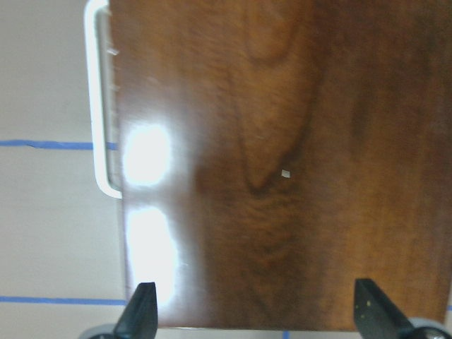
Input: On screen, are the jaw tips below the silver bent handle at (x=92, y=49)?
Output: yes
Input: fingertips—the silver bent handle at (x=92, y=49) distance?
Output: approx. 26.3 centimetres
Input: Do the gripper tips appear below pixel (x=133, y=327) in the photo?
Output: no
